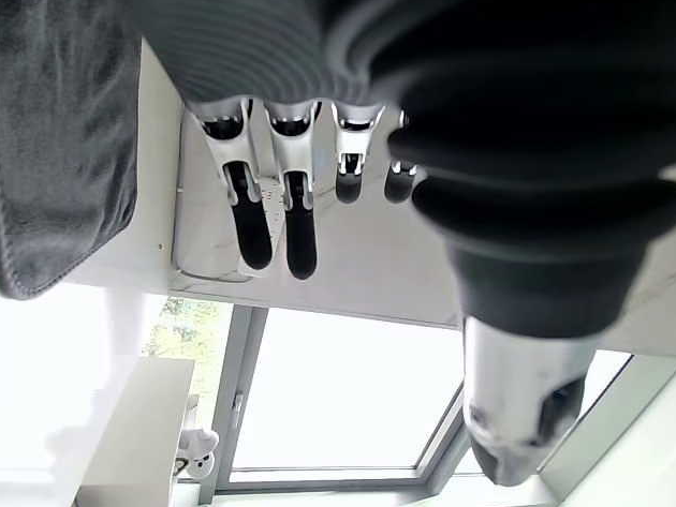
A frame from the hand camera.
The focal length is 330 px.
<question>How far does point (262, 438) lie from the point of view of this shot? Use m.</question>
<answer>1.578 metres</answer>
<question>How far does point (33, 136) lie from the point of view of this shot? Use m.</question>
<answer>0.221 metres</answer>
<question>How far does point (335, 357) lie from the point of view of this shot? Use m.</question>
<answer>1.422 metres</answer>
